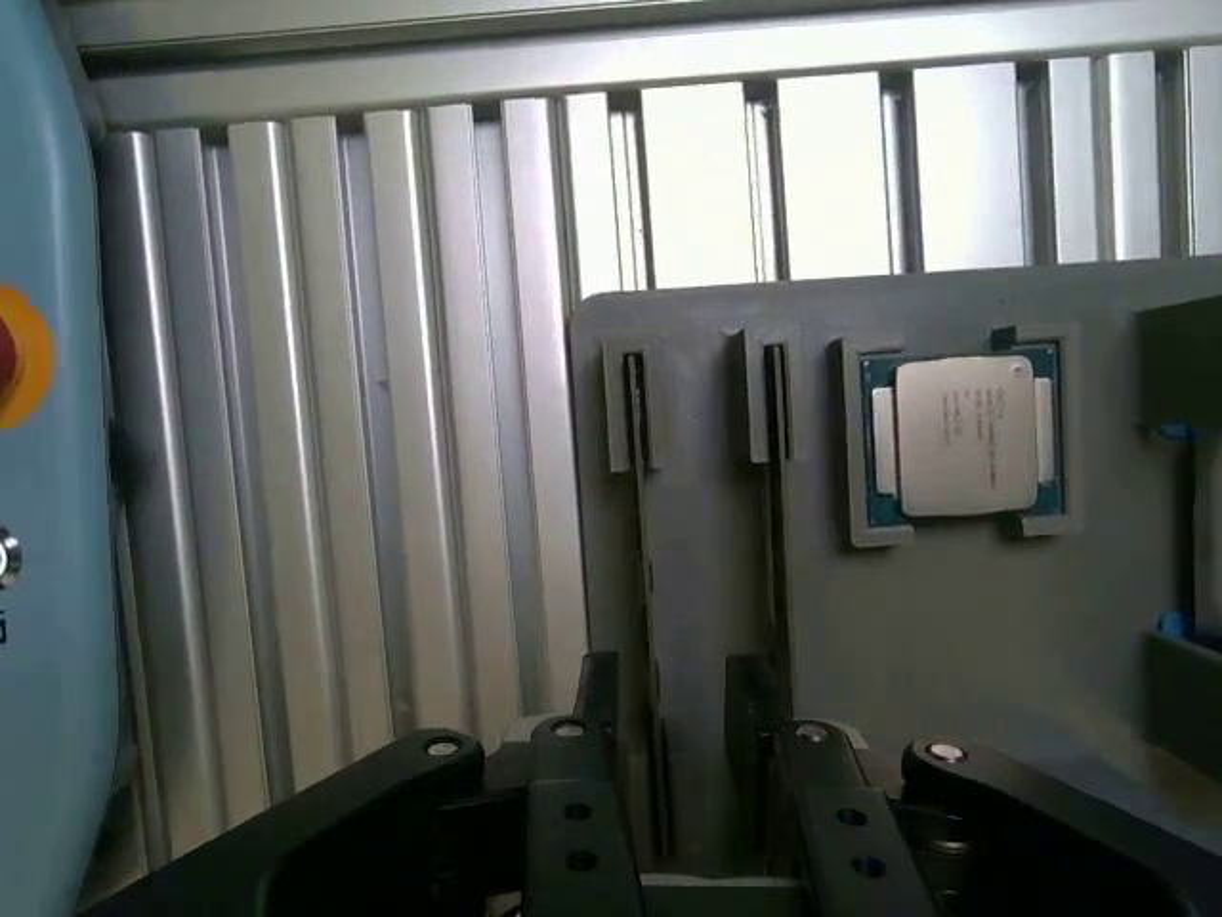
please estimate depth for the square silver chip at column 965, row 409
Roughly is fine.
Relative to the camera, the square silver chip at column 965, row 409 sits at a depth of 20 cm.
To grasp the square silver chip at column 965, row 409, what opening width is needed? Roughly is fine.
For the square silver chip at column 965, row 409, the width is 4 cm.
